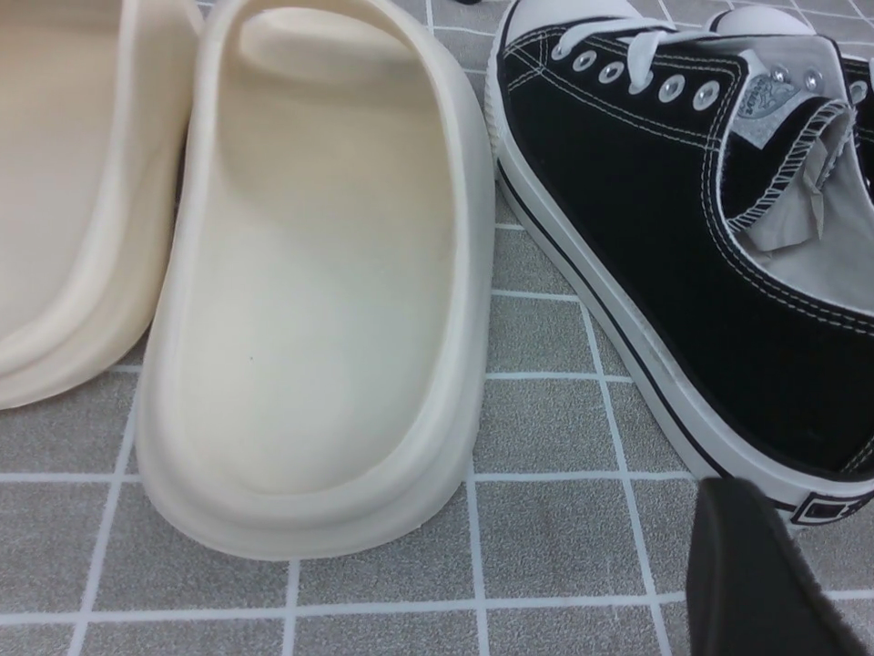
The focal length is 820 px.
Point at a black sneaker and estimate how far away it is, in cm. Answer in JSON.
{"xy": [791, 335], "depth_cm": 23.6}
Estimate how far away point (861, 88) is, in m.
0.320
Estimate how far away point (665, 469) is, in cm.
28.5
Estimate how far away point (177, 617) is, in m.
0.217
